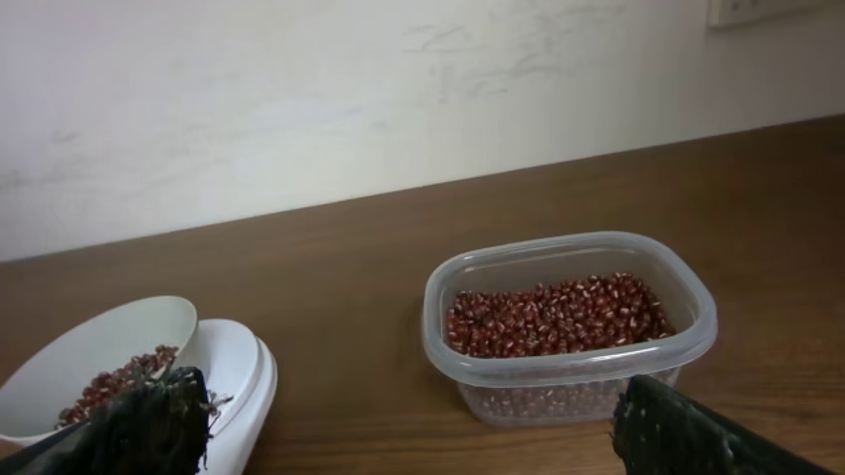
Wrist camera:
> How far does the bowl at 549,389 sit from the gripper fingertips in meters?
0.167 m.
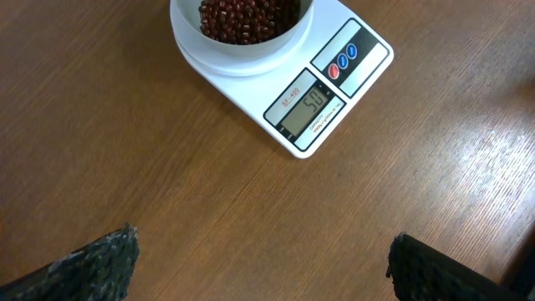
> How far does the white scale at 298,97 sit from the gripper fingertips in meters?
0.201 m.
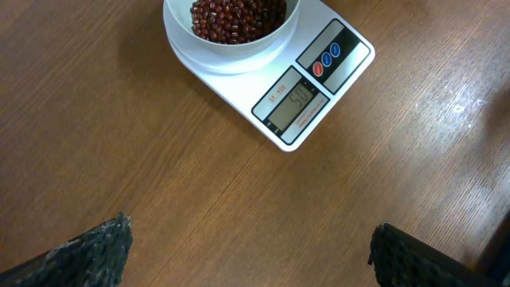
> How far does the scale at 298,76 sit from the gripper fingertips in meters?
0.216 m.
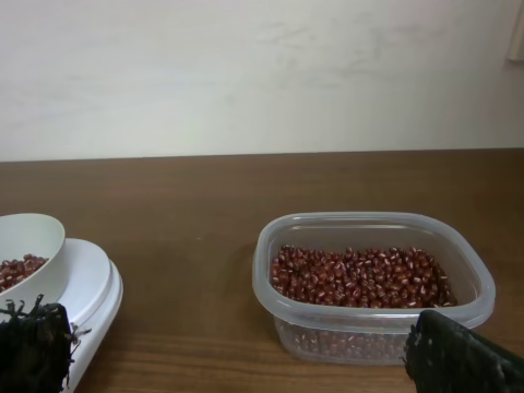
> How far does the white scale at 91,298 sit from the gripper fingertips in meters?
0.243 m.
